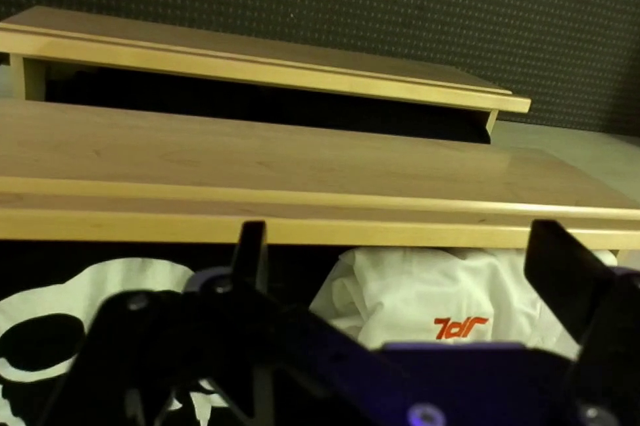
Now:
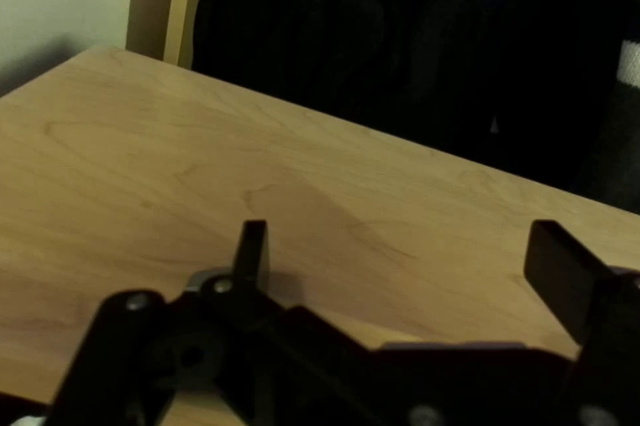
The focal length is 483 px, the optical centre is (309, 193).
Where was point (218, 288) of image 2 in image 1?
on the gripper
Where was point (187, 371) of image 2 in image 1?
on the gripper
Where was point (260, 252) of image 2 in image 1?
on the gripper
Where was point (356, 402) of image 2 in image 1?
on the gripper
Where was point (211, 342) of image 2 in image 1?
on the gripper
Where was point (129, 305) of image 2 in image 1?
on the gripper
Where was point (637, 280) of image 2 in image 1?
on the gripper
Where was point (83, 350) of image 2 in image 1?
on the gripper
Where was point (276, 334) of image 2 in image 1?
on the gripper
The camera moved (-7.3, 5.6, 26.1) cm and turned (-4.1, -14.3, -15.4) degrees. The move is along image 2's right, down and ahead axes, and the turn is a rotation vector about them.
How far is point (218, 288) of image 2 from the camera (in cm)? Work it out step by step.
In image 1: it moves with the camera, so can't triangulate
Estimated depth ~ 11.3 cm
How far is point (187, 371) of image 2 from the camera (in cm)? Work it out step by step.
In image 1: it moves with the camera, so can't triangulate
Estimated depth ~ 11.4 cm
